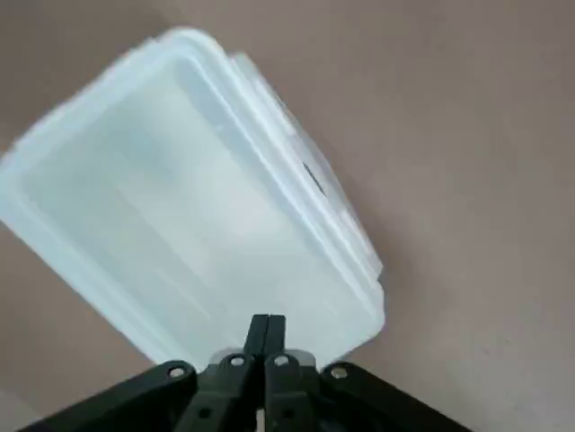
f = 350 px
- Using depth, how far is the surface at (545, 230) from the surface at (54, 110)? Report lengths in millimeters.
- about 491 millimeters
- What depth would a depth sensor at the camera report for the surface at (416, 46)? Report lengths in millimeters.
- about 300 millimeters
- What's the distance from my viewpoint to the surface at (84, 199)? Report lengths in millimeters.
- about 239 millimeters
- Can you tell if the surface at (271, 103) is more than 480 millimeters away from the camera?
- no
- Measured from the camera, is the surface at (54, 110) farther than the surface at (545, 230)?
- no
- Along the viewing direction, how far away is the surface at (458, 391)? Report lengths in millimeters.
- about 438 millimeters
- i need the depth for the surface at (355, 255)
Report lengths in millimeters.
- about 237 millimeters
